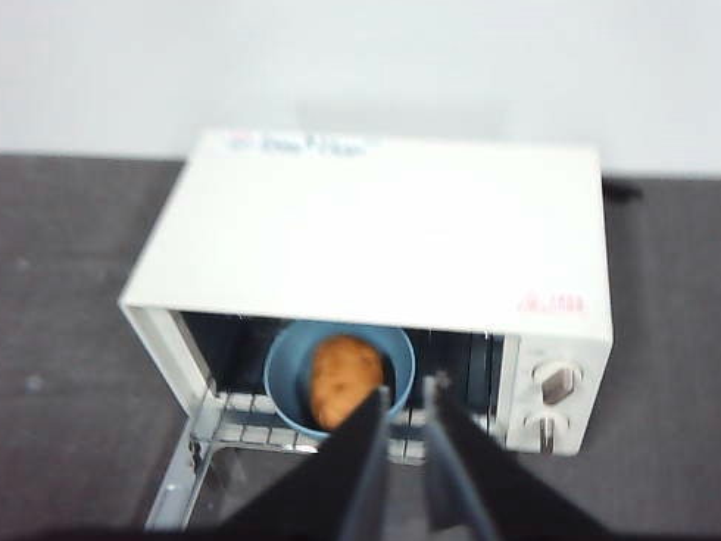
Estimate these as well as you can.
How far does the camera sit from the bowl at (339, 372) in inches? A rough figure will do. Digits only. 20
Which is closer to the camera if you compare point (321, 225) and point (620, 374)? point (321, 225)
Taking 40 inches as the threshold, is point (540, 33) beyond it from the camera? no
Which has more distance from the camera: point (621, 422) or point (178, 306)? point (621, 422)
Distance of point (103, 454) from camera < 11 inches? no
